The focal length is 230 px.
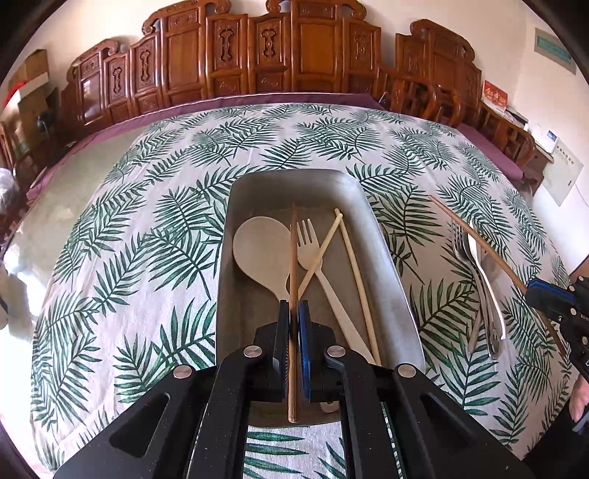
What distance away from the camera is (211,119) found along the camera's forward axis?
432 millimetres

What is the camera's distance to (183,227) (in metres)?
0.234

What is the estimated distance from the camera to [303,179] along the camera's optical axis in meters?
0.215

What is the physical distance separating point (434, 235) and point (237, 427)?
275 mm

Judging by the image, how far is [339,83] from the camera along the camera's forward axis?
3.018 ft

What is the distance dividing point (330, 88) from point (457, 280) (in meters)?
1.141

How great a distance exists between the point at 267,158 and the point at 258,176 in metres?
0.131

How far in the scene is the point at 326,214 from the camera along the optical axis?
9.48 inches

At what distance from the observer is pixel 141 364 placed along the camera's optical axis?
5.62 inches

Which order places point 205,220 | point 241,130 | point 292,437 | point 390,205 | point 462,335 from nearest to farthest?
1. point 292,437
2. point 462,335
3. point 205,220
4. point 390,205
5. point 241,130

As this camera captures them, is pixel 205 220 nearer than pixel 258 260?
No

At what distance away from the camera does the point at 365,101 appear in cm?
87.5

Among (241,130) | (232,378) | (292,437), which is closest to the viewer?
(232,378)

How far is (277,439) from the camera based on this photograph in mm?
119

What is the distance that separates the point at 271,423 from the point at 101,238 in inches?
11.57

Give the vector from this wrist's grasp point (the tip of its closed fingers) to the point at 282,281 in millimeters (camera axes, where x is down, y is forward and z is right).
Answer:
(-10, 51, -9)

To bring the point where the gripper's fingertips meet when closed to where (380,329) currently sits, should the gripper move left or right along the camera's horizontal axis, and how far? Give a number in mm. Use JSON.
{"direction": "right", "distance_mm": 69}

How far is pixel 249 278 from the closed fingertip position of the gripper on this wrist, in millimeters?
69

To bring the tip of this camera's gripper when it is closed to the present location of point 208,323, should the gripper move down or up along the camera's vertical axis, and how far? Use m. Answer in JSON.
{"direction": "down", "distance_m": 0.025}

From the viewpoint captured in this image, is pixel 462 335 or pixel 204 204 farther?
pixel 204 204

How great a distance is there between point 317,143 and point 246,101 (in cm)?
71.6

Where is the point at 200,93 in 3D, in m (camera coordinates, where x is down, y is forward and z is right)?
(-0.821, 0.895, -0.486)

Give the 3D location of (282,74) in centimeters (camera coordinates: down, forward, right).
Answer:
(-88.2, 87.9, -5.6)

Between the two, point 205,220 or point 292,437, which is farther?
point 205,220

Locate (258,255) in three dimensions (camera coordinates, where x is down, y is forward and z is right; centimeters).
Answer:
(0.4, 18.4, -2.9)

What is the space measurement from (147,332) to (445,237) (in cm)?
34.0

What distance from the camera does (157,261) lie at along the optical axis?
0.674 feet
